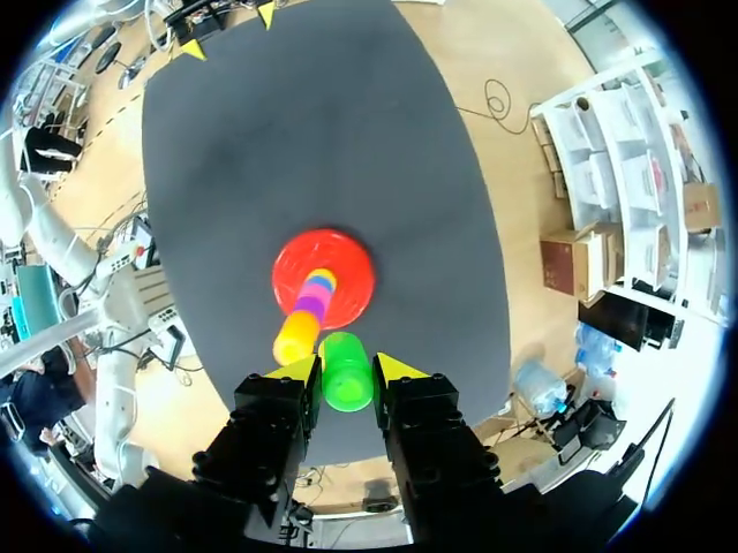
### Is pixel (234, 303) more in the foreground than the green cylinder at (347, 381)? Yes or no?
no

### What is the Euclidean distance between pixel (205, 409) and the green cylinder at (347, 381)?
2.044 m

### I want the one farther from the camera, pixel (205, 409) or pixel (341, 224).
pixel (205, 409)

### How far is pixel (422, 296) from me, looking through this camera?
0.430 m

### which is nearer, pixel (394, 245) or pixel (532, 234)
pixel (394, 245)

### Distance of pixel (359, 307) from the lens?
0.409 m

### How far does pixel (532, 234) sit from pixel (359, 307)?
1.331 m

